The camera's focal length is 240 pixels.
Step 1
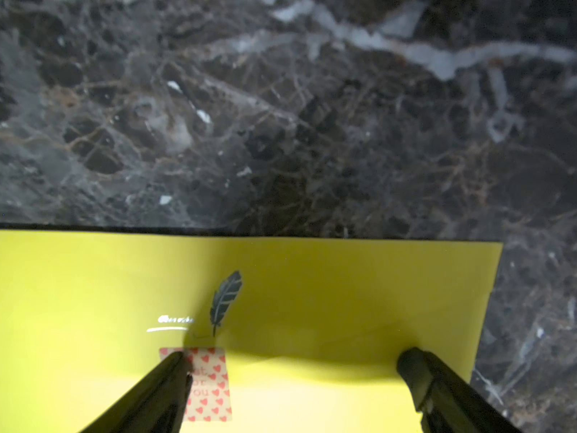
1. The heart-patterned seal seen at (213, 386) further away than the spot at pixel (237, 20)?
Yes
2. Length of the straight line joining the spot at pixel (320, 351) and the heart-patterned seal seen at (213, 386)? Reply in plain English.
It's about 4.6 cm.
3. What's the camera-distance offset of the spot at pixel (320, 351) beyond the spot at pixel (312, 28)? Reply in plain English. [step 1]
2.1 cm.
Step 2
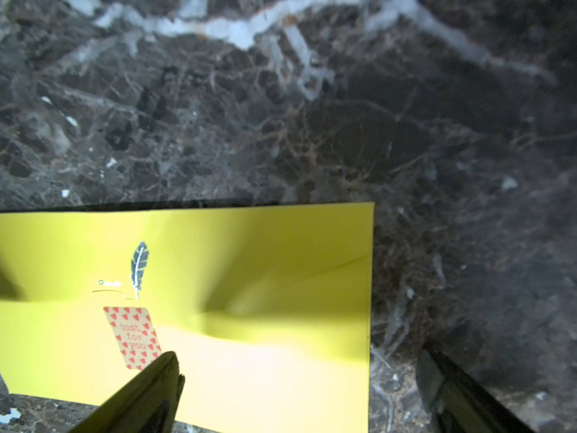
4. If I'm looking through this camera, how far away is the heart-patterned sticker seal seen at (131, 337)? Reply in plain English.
12.2 cm or so.
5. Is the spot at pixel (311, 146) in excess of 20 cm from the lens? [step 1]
No
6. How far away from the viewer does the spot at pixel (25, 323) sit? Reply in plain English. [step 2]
Roughly 13.7 cm.
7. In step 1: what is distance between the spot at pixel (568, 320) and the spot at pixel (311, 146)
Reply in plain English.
About 11.5 cm, straight-line.
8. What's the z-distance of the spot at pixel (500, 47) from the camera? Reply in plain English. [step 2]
Roughly 6.4 cm.
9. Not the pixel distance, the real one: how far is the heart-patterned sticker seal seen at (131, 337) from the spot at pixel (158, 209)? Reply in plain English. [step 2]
Estimated: 6.7 cm.
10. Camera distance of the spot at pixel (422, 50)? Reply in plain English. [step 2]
6.8 cm from the camera.
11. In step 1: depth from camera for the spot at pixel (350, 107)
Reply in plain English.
Looks like 7.6 cm.
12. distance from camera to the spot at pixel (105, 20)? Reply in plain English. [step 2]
Depth: 8.6 cm.
